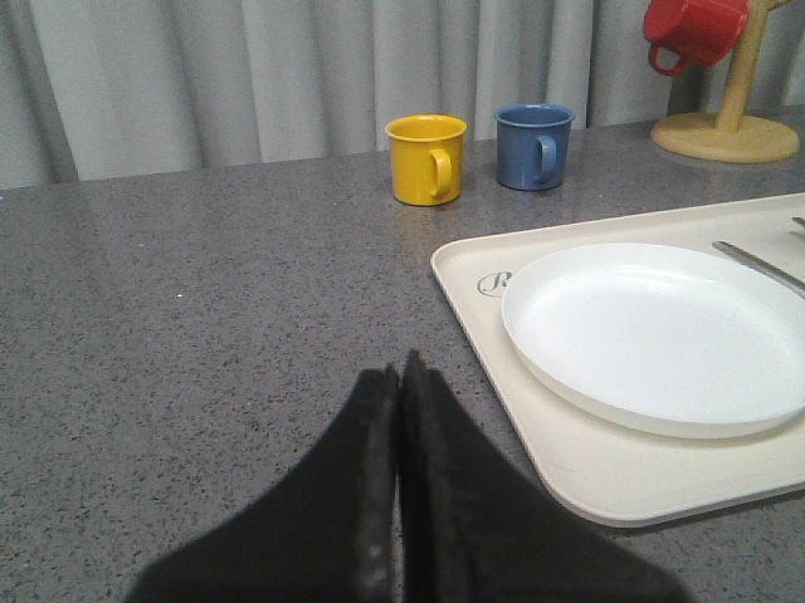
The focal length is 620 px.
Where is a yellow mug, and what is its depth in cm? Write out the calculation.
Location: (427, 160)
Endpoints: (390, 160), (463, 160)
Span in the image = 463 − 390 = 73 px
Actual span ≈ 6.9 cm
Distance from the camera = focal length × actual span ÷ span in the image = 620 × 6.9 ÷ 73 = 58.6 cm
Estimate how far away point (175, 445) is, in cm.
32.7
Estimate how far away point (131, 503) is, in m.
0.295
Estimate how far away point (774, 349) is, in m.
0.368
